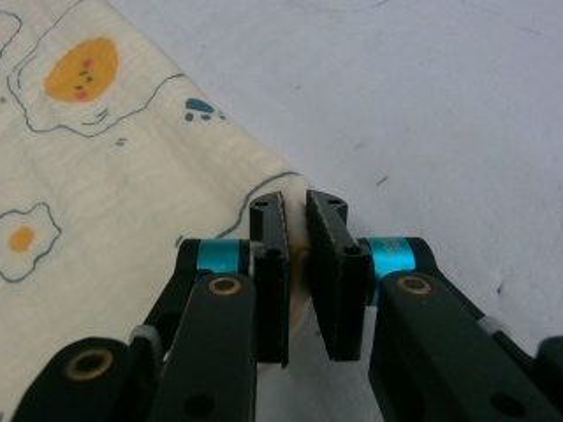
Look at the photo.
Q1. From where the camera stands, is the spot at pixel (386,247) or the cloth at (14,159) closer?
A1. spot at pixel (386,247)

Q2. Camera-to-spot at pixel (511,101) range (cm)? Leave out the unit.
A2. 12.4

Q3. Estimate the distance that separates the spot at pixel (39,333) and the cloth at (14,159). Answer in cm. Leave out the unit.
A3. 7.9

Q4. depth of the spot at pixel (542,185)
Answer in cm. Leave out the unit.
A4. 11.1

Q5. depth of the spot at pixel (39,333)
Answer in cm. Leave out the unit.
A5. 11.5

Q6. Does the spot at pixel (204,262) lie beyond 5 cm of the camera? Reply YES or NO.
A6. YES

